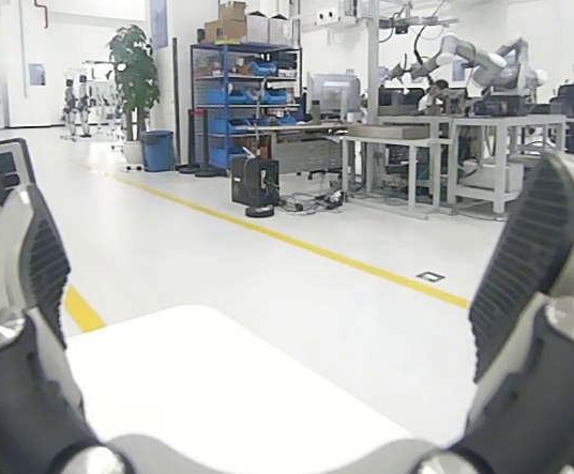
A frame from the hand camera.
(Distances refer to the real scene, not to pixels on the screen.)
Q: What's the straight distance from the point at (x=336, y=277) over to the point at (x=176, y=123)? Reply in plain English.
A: The distance separating the point at (x=336, y=277) and the point at (x=176, y=123) is roughly 3.15 m.
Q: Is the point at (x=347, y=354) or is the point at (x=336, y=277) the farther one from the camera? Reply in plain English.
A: Ranking the point at (x=347, y=354) and the point at (x=336, y=277) by depth, the farther comes out as the point at (x=336, y=277).
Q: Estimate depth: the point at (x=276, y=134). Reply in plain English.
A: The distance from the camera to the point at (x=276, y=134) comes out to 4.47 m.
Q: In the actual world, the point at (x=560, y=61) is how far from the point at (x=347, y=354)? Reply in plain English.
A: The 3D distance between the point at (x=560, y=61) and the point at (x=347, y=354) comes to 5.63 m.
